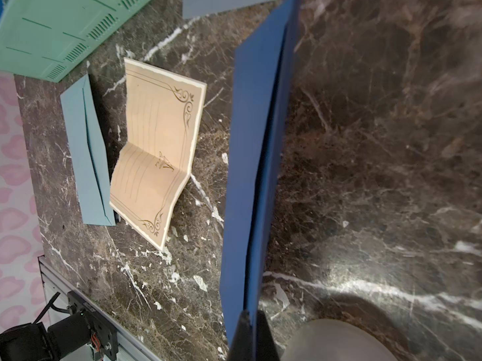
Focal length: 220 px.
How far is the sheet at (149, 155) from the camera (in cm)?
24.8
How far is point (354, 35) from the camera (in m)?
0.146
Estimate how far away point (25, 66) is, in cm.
33.3
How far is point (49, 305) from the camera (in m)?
0.452
